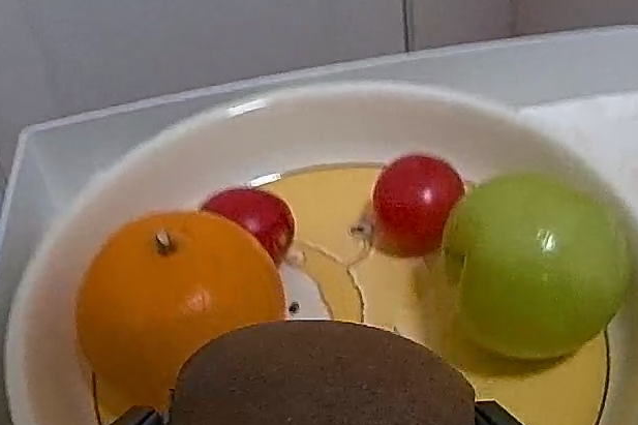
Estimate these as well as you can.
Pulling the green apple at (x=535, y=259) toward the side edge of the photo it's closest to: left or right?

right

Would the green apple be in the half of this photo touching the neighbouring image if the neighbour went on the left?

no

